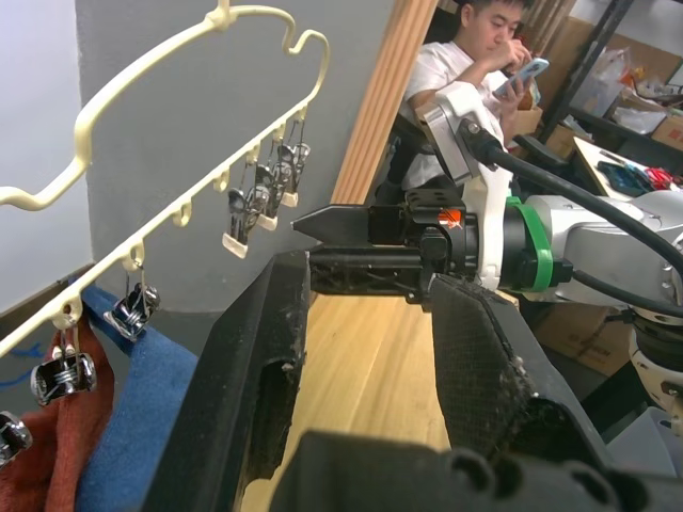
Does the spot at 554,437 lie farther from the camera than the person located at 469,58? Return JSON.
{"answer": false}
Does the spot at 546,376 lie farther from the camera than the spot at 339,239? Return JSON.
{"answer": false}
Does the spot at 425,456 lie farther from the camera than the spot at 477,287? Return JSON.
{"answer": false}
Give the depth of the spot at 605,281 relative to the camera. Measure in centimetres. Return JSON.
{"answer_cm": 23.0}
